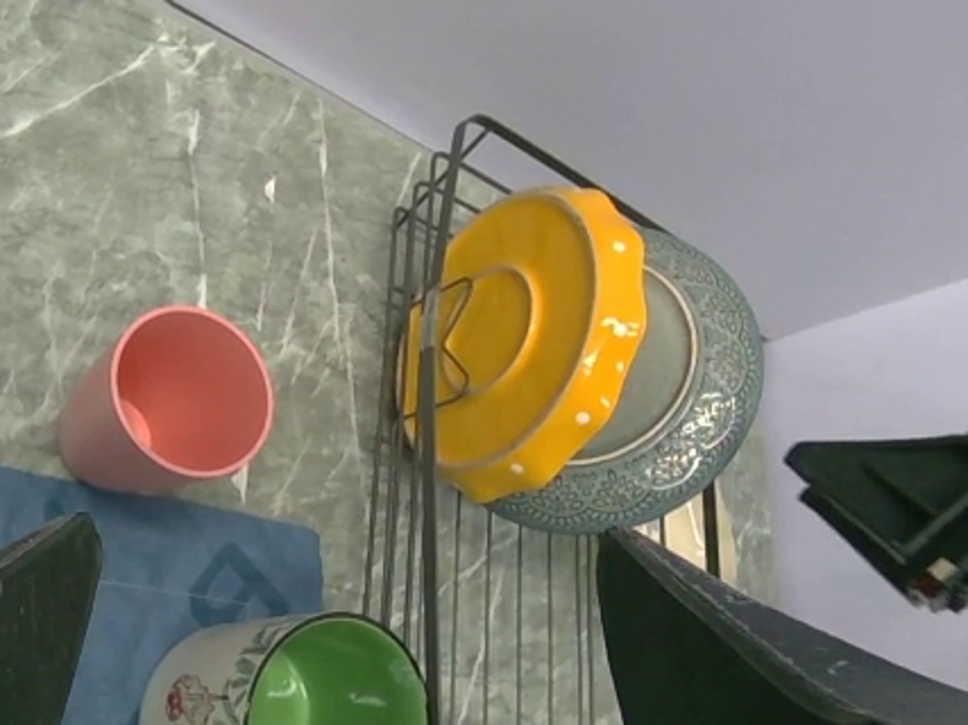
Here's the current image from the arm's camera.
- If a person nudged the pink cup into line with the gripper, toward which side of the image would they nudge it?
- right
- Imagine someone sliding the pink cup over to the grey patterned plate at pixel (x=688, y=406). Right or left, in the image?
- right
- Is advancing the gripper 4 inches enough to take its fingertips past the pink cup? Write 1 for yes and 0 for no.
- 0
